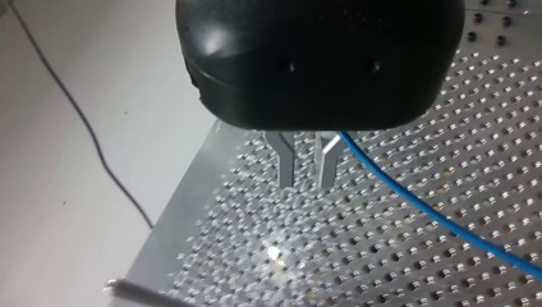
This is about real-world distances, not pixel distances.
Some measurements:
how far is it point (253, 259) to point (244, 237)
~25mm
Quick one: depth of point (293, 188)?
~413mm
I want to know how far point (244, 237) is from the camera.
~402mm
Between point (435, 189) and point (339, 175), how far is it?
~93mm
Farther one, point (253, 259) or point (33, 246)?
point (33, 246)
How far away does point (435, 189) sit from the point where this was shot?
~374mm
What distance is point (339, 175) from the camera at?
~406mm
Report the depth value at point (387, 211).
~378mm
